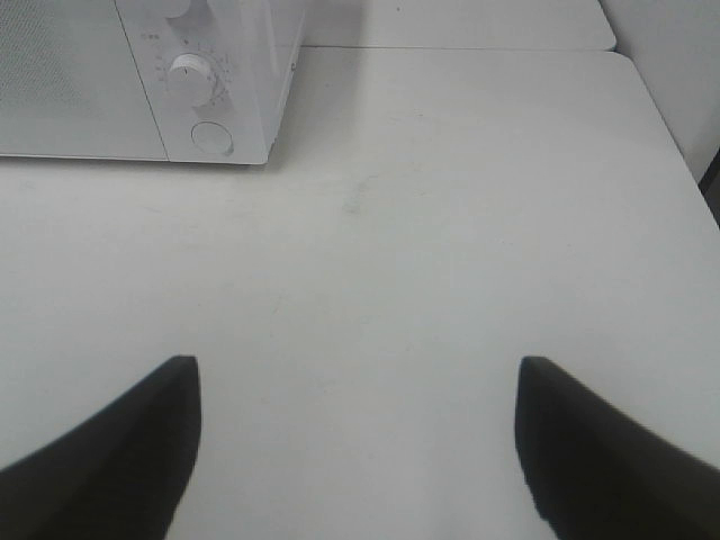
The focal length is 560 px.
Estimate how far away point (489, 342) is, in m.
0.415
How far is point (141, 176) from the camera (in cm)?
54.5
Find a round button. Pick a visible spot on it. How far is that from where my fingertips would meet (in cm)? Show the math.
Where the fingertips would meet: pixel (361, 393), depth: about 12.0 cm
Round button: pixel (210, 137), depth: about 50.9 cm
Forward = object depth - fingertip depth = 50.9 - 12.0 = 38.9 cm
Right of the fingertips: about -13.5 cm
Down from the fingertips: about -13.1 cm
Distance = sqrt(forward^2 + right^2 + down^2) = sqrt(38.9^2 + (-13.5)^2 + (-13.1)^2) = 43.2 cm
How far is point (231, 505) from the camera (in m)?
0.342
